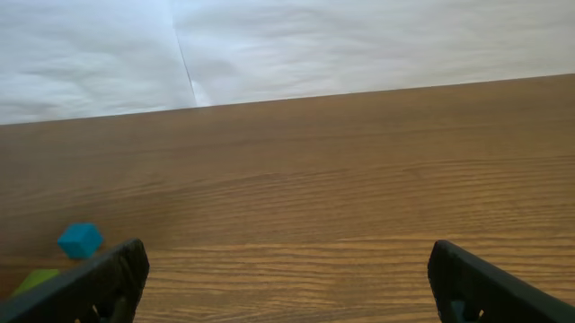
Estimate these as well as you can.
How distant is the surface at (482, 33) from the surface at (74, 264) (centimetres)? 73.0 cm
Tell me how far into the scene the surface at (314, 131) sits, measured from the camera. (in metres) 0.495 m
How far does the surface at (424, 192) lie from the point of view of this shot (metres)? 0.347 m
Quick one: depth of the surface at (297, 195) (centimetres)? 36.8 cm
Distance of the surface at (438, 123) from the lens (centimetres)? 47.7 cm
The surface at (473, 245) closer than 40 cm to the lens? yes
